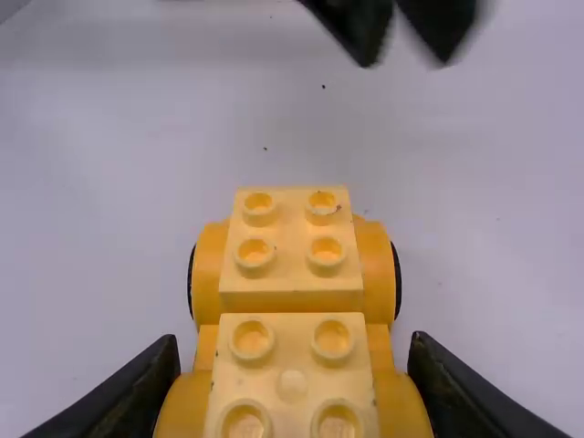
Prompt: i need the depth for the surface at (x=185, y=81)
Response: about 0.236 metres

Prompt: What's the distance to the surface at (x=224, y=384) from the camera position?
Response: about 0.069 metres

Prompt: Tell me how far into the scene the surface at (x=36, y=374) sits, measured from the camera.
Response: about 0.111 metres

